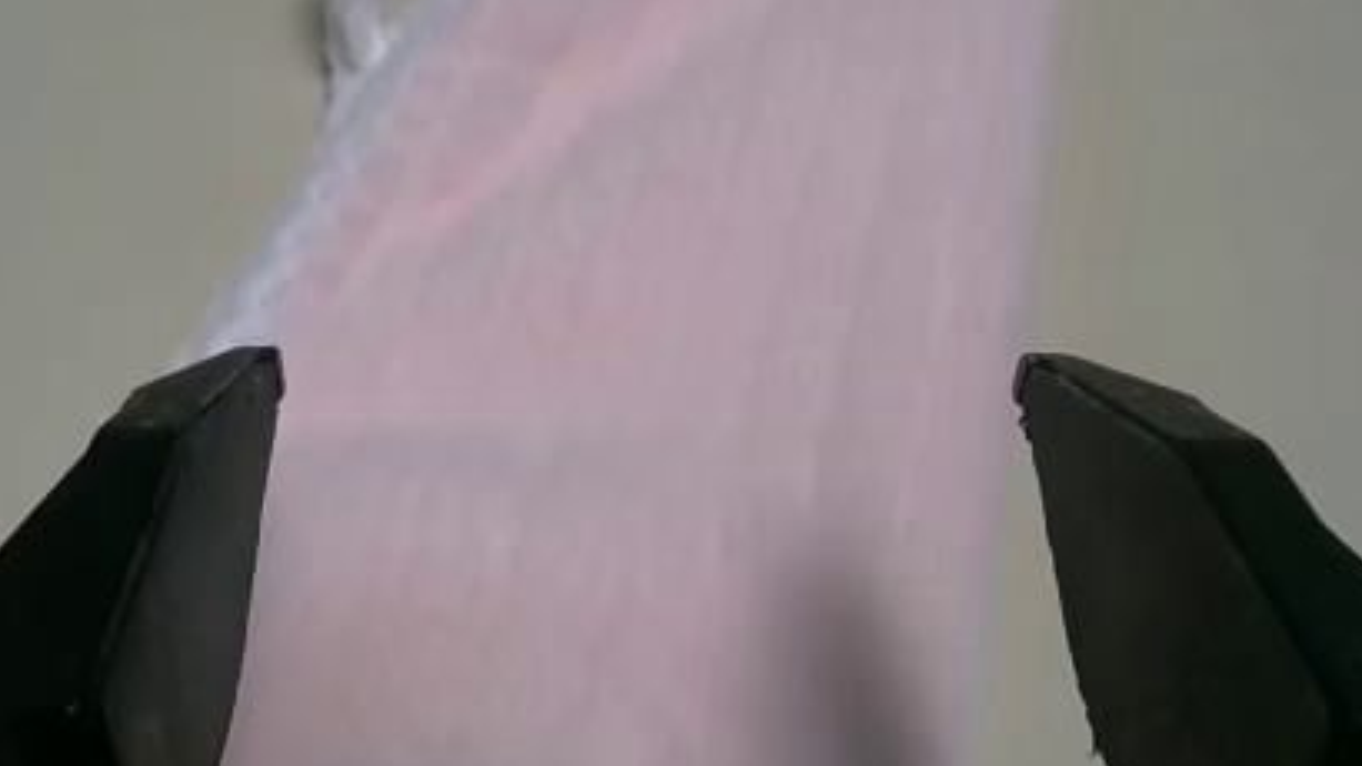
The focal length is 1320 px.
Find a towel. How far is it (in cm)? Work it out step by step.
Location: (634, 284)
Endpoints: (272, 239), (1017, 347)
Size in the image = sqrt((1017 - 272)**2 + (347 - 239)**2) = 753 px
Actual size ~ 11.6 cm
Distance = focal length * actual size / size in the image = 1320 * 11.6 / 753 = 20.3 cm
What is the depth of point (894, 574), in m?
0.17
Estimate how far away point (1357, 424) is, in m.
0.20
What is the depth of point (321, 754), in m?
0.15
